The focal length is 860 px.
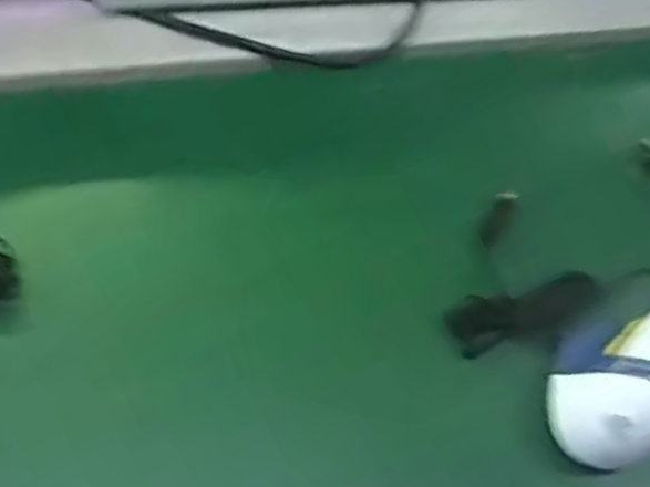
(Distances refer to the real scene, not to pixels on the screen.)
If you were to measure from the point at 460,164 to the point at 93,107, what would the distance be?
30.2cm

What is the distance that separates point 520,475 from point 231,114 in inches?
14.17

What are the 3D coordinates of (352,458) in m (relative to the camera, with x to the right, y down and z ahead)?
(0.018, 0.139, 0.551)

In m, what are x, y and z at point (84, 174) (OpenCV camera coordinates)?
(-0.203, -0.058, 0.723)

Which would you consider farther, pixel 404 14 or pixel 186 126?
pixel 186 126

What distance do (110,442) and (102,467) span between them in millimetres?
17

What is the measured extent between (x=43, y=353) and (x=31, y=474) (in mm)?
74

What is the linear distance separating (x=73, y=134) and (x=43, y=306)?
231mm

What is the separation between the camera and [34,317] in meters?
0.52

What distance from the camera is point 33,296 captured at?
521 millimetres

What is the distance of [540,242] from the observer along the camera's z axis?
1.992 ft

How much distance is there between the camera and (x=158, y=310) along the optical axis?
552 mm

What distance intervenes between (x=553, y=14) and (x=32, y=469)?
0.51 meters

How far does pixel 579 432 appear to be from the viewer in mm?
486

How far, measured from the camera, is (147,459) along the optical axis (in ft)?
1.75

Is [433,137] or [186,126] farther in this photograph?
[186,126]

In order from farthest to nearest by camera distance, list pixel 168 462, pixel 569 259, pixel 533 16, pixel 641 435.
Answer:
1. pixel 533 16
2. pixel 569 259
3. pixel 168 462
4. pixel 641 435

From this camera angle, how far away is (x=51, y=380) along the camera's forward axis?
1.711ft

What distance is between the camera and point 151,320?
1.808 feet

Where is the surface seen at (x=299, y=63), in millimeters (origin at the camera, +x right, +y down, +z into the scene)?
(-19, -127, 627)

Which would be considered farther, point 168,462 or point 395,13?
point 395,13

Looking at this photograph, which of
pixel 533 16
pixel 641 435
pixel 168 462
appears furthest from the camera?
pixel 533 16

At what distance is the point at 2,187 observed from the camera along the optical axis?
27.42 inches
